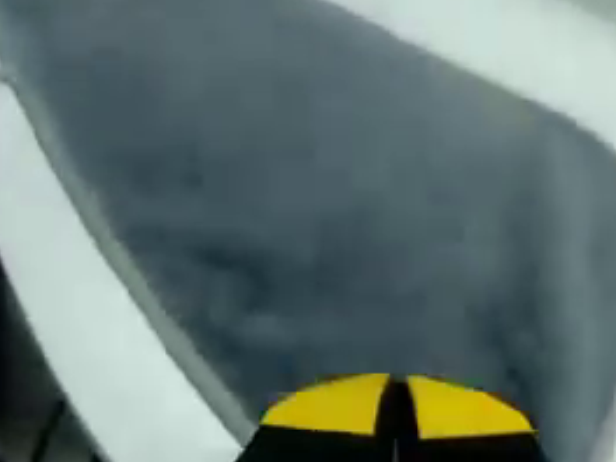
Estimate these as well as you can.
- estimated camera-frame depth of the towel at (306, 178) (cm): 23.3
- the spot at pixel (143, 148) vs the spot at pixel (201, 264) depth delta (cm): 4.8
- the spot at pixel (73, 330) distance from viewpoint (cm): 15.1
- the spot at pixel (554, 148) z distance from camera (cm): 30.8
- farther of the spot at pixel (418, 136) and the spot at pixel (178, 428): spot at pixel (418, 136)
